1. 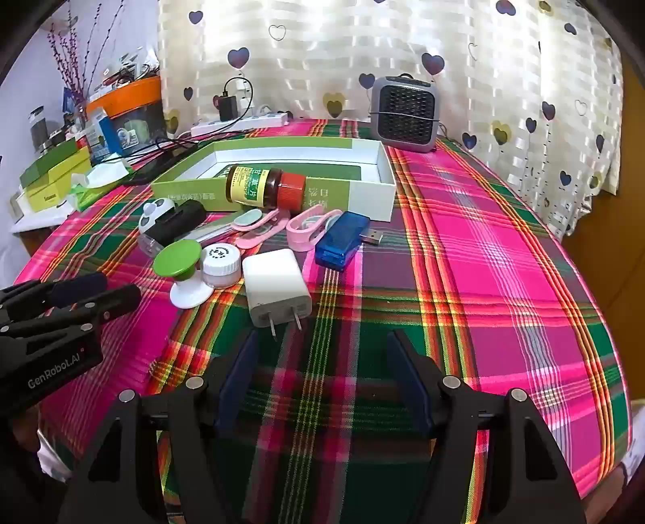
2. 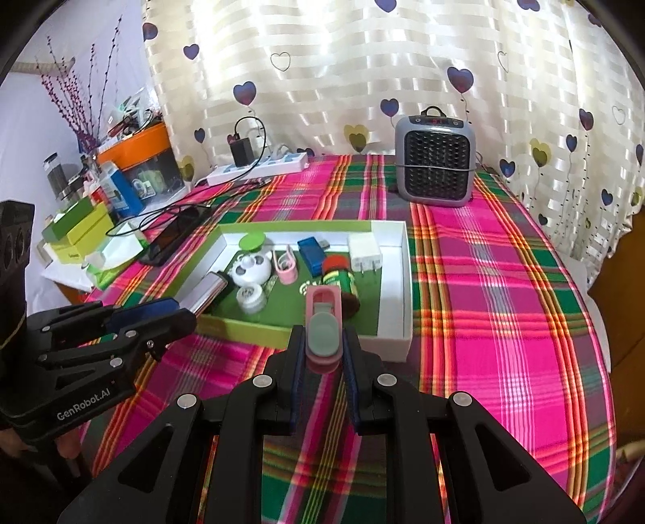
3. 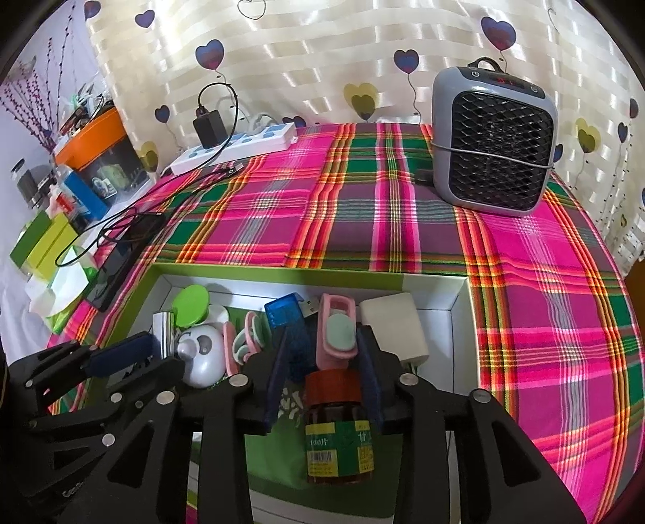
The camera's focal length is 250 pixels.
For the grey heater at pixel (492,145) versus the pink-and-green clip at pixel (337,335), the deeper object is the grey heater.
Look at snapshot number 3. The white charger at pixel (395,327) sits 0.125 m from the camera.
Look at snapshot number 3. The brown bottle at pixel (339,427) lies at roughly 0.089 m from the camera.
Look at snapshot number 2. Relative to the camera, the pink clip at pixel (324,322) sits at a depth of 0.113 m.
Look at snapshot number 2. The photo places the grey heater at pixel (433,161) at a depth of 0.288 m.
